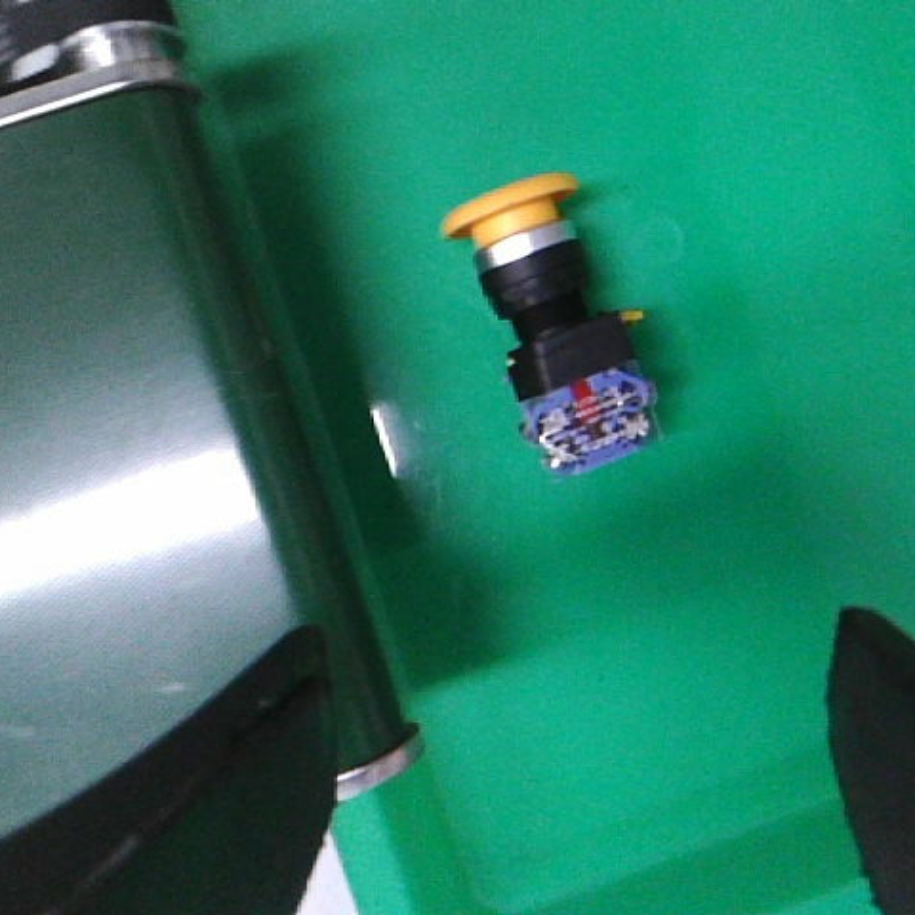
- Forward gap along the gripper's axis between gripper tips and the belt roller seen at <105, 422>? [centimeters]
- about 8.7 cm
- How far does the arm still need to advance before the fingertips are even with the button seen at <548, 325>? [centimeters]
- about 14.0 cm
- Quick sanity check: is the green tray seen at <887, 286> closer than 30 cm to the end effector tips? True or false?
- true
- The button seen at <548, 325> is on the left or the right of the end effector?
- left
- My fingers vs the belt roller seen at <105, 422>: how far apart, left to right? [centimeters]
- left by 10.2 cm
